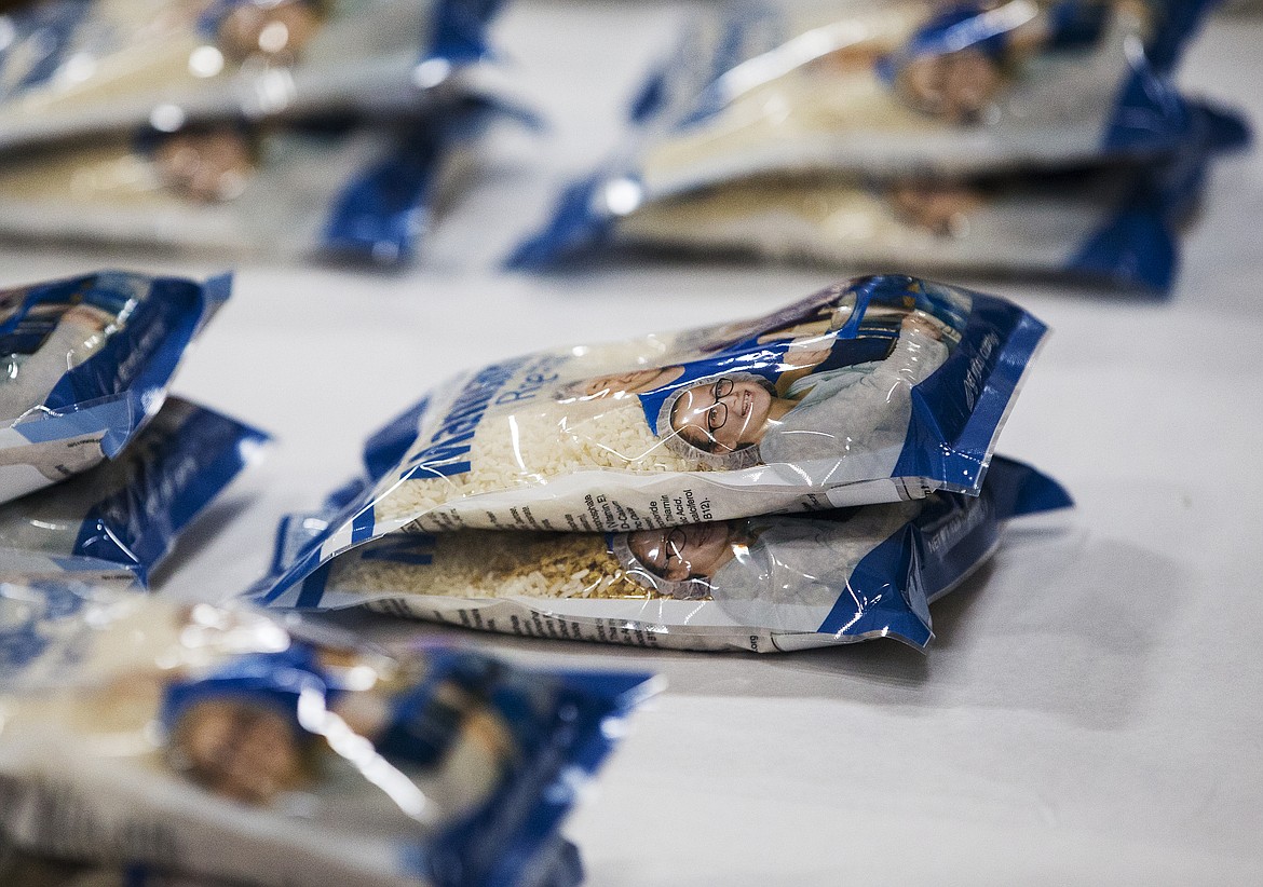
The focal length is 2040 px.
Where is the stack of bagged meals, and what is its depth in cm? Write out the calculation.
Location: (696, 483)
Edge pixels: (254, 590), (1000, 426)
Size in the image = sqrt((1000 - 254)^2 + (590 - 426)^2) = 764 px
Real size: about 19.0 cm
Distance from the camera = focal length * real size / size in the image = 2040 * 19.0 / 764 = 50.7 cm
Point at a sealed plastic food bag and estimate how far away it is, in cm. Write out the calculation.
Location: (691, 571)
Edge pixels: (268, 602), (1063, 501)
Size in the image = sqrt((1063 - 268)^2 + (602 - 501)^2) = 801 px
Real size: about 20.0 cm
Distance from the camera = focal length * real size / size in the image = 2040 * 20.0 / 801 = 50.9 cm
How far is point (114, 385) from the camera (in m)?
0.544
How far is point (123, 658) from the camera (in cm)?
41.6
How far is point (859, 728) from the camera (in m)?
0.490
